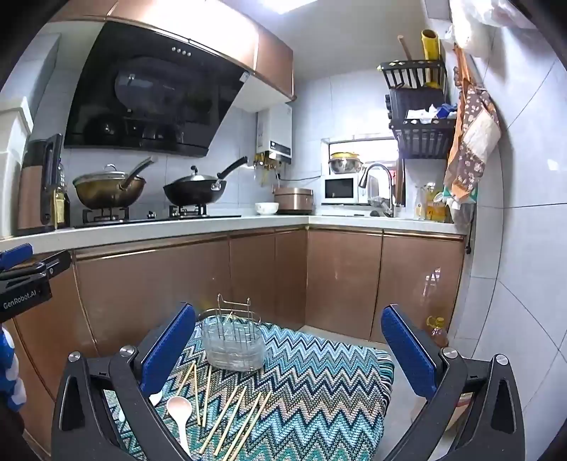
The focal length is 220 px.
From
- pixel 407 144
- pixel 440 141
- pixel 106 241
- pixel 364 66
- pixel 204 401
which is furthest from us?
pixel 364 66

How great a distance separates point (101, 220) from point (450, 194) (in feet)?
4.470

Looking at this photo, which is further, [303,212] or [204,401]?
[303,212]

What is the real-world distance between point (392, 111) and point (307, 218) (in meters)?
0.837

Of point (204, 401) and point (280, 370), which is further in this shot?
point (280, 370)

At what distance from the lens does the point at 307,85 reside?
5.830ft

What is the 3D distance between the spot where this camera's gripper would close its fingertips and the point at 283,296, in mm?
1062

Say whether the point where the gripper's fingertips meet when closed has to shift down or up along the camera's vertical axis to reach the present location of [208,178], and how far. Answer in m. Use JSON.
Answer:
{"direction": "up", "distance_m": 0.316}

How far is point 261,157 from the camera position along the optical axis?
5.417 feet

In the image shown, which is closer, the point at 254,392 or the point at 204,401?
the point at 204,401

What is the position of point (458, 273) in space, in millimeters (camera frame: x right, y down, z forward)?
(850, 158, 844)

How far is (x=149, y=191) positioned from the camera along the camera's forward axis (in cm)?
100.5

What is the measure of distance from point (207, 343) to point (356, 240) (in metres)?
0.934

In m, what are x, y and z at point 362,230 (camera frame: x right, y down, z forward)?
(0.397, -0.058, 1.125)

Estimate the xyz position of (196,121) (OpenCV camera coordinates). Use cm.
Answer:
(-49.8, -65.3, 98.1)

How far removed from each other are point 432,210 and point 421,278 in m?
0.588

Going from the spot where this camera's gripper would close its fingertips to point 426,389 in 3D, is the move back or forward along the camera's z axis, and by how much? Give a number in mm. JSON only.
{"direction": "back", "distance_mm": 71}

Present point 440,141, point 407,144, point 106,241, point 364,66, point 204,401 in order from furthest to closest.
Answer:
point 364,66 > point 407,144 > point 440,141 > point 106,241 > point 204,401

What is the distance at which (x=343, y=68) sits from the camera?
1.485m

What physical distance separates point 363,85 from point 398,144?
33.14 inches

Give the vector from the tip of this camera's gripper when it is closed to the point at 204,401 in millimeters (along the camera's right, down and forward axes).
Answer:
(-170, 285, 198)

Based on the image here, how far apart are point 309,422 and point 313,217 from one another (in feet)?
3.612

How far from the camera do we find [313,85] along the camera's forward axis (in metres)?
1.742

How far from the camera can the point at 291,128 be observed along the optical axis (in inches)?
70.64

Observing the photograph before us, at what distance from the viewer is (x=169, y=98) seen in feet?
2.370

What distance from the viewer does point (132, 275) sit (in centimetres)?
50.0

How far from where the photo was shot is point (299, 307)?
1310 millimetres
